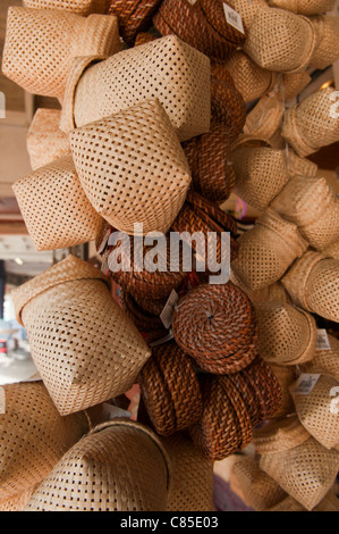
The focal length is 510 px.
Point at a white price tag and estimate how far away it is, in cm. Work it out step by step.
Position in the image: (169, 309)
Opposite edges: (164, 326), (175, 290)
Size in the image = sqrt((175 - 164)^2 + (326 - 290)^2) = 38 px
Actual size ≈ 4.0 cm
Distance = focal length * actual size / size in the image = 510 * 4.0 / 38 = 53.7 cm
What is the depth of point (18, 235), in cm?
66.7
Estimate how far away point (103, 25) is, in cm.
53.3
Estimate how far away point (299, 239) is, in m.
0.653
